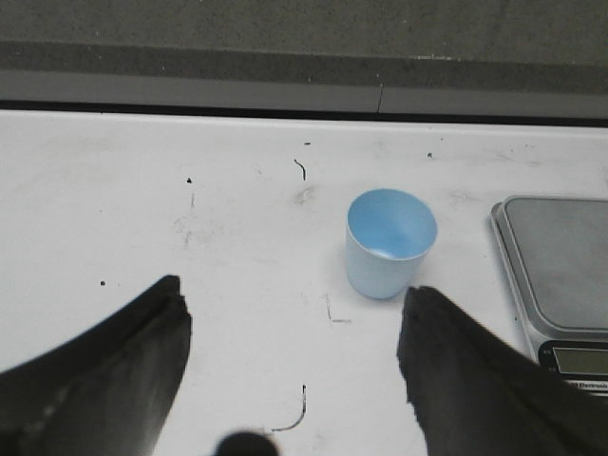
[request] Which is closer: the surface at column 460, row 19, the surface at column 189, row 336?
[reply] the surface at column 189, row 336
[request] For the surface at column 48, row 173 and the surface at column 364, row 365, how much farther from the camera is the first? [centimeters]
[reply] approximately 12.0cm
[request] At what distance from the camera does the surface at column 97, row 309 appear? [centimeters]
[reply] approximately 40.8cm
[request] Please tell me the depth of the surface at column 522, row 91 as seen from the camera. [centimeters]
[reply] approximately 55.8cm
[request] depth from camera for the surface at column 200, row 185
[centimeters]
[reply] approximately 50.7cm
